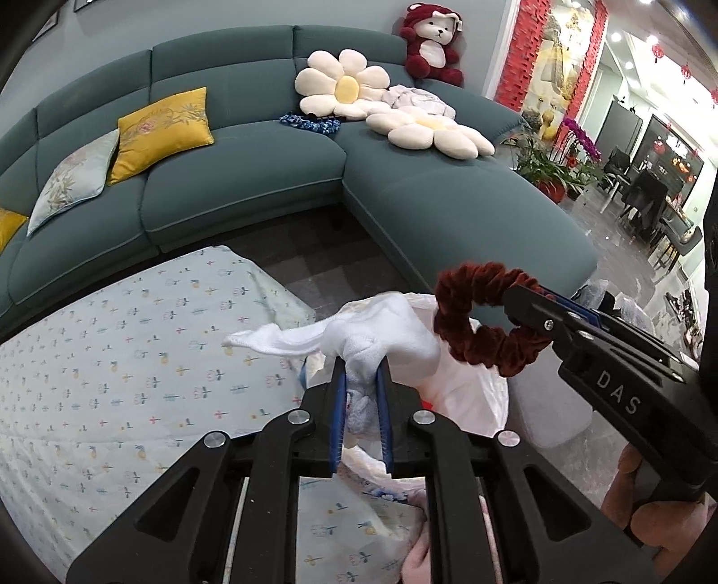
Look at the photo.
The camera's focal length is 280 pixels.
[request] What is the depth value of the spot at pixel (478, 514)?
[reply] Depth: 3.9 cm.
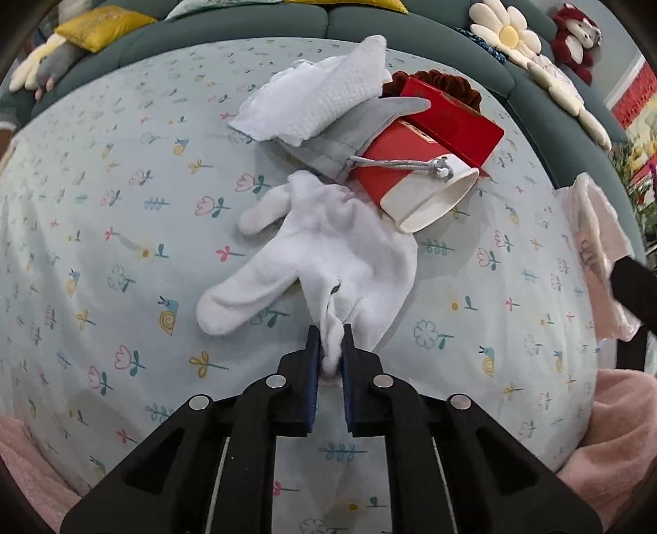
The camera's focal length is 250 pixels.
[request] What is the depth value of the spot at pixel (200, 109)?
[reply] Depth: 18.1 cm.
